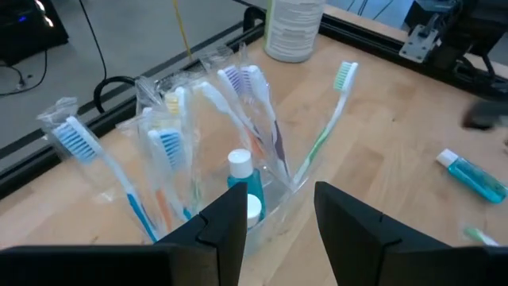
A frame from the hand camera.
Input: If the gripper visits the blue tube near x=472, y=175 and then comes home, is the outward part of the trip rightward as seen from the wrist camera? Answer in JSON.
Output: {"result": "yes"}
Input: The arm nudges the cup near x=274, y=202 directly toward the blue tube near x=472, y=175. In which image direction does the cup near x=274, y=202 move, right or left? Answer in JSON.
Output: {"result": "right"}
